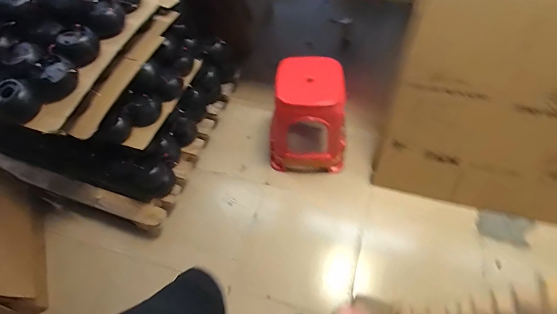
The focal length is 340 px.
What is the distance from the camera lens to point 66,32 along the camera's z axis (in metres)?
1.100

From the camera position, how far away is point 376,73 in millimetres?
2042

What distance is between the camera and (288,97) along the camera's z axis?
1352 mm

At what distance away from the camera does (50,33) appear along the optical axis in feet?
3.647

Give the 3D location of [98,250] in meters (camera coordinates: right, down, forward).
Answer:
(-0.794, 0.411, 1.489)

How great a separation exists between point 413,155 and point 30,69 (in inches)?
56.45

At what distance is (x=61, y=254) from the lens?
1.489m

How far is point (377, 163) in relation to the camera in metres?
1.491

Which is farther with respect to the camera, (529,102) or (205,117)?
(205,117)

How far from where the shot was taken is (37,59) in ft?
3.486

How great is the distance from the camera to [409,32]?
1.187m

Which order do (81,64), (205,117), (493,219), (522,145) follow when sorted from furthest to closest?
1. (205,117)
2. (493,219)
3. (522,145)
4. (81,64)

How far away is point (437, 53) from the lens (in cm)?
116.7

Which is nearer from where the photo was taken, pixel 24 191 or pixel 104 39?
pixel 104 39

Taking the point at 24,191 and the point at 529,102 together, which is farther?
the point at 24,191

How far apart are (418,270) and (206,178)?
41.08 inches

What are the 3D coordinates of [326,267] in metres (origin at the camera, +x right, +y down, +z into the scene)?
(0.200, 0.456, 1.394)

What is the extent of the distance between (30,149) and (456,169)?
1.844m

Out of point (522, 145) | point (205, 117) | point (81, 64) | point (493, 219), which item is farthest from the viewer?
point (205, 117)

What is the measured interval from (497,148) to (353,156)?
0.567 meters

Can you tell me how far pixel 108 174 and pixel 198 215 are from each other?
41.4 cm

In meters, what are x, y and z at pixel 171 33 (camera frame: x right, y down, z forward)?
(-0.415, -0.476, 1.300)

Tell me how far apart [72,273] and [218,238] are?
0.654 meters
